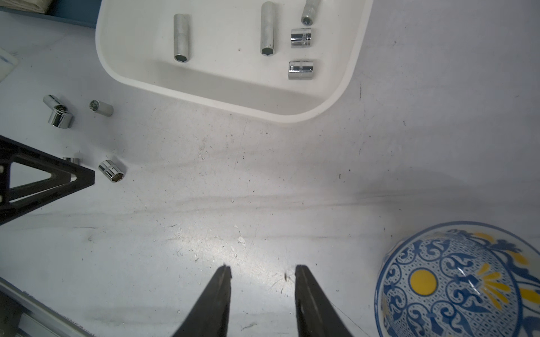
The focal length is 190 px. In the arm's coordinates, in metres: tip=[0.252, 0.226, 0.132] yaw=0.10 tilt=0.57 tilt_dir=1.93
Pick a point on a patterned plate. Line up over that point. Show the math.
Patterned plate: at (458, 283)
Going straight down, the gripper lands at: (282, 227)
Gap right in the image ≈ 0.161 m
Gap up in the image ≈ -0.038 m
Image right, in the arm's axes = (cos(yaw), sin(yaw)) = (cos(0.10), sin(0.10)) = (0.995, 0.100)
Image up, in the arm's axes = (-sin(yaw), cos(yaw)) = (-0.100, 0.995)
Move = gap right × image right + gap up × image up = 0.161 × (0.995, 0.100) + (-0.038) × (-0.100, 0.995) = (0.164, -0.022) m
Target = tip + move = (0.252, 0.226) + (0.164, -0.022) = (0.416, 0.204) m
Distance to move = √(0.164² + (-0.022)²) = 0.165 m
Lined up to begin with (within 0.02 m)? 0.165 ≥ 0.02, so no
